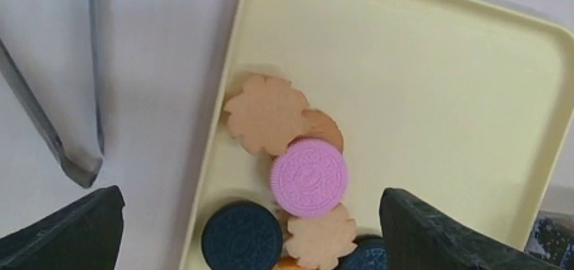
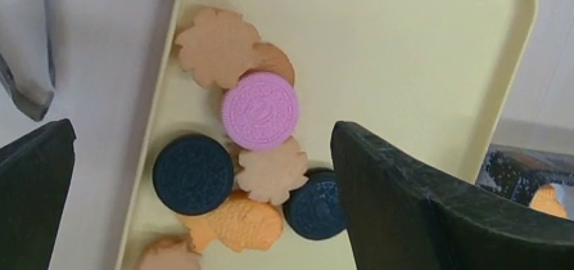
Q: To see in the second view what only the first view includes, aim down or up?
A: up
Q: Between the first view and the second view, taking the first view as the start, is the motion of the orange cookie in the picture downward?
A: no
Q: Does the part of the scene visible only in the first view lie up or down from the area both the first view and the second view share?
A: up
